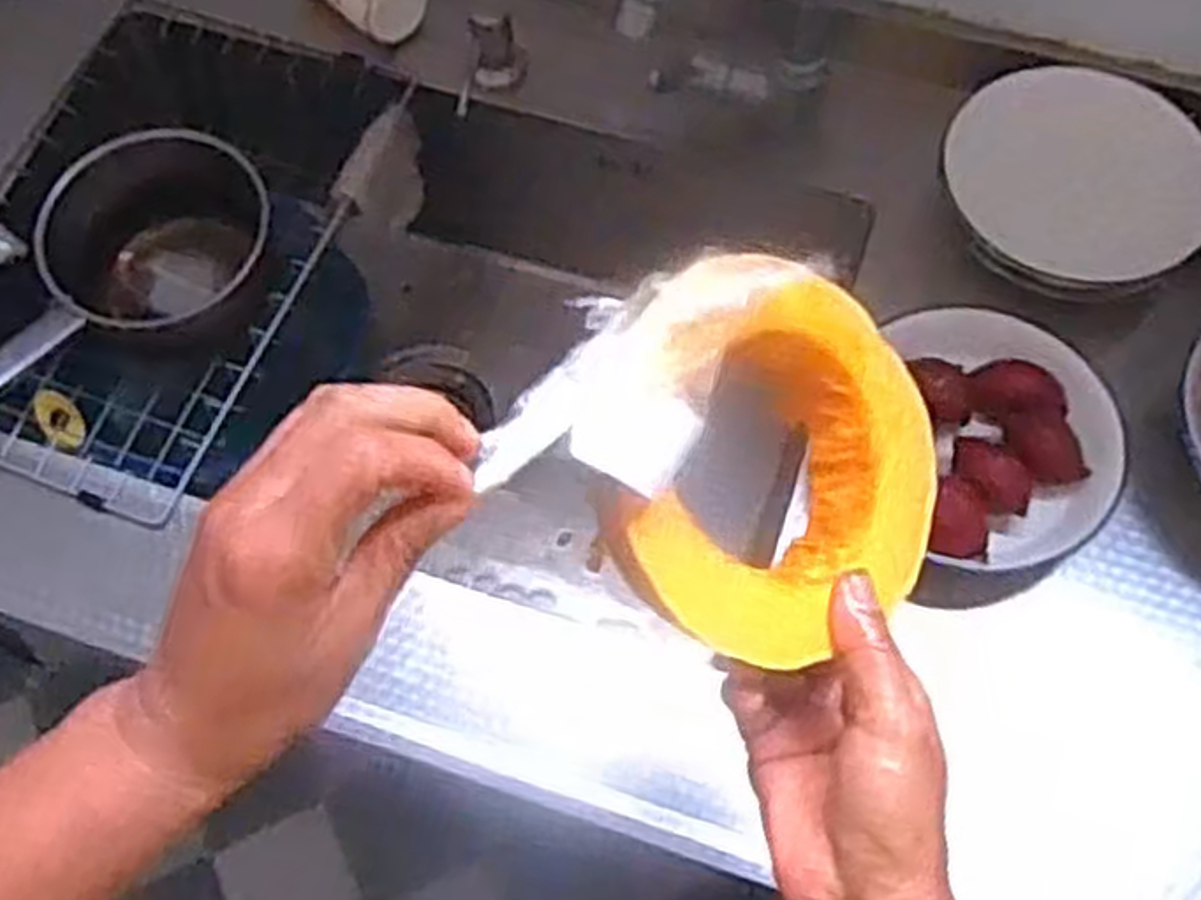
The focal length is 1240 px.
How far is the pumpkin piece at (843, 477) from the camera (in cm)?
45.0
